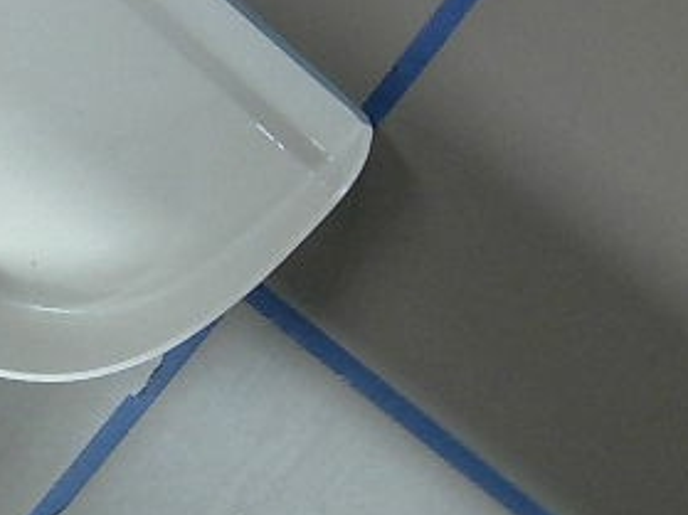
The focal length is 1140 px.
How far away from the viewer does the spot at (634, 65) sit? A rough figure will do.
Depth: 464 mm.
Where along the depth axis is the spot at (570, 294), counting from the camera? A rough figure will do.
467 mm from the camera.
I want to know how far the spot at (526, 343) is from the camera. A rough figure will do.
466 mm.
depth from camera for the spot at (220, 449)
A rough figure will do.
I'd estimate 452 mm.
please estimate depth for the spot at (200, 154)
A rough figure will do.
Maybe 433 mm.
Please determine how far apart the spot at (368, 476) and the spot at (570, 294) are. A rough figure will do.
Looks like 107 mm.
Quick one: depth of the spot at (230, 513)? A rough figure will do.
455 mm, roughly.
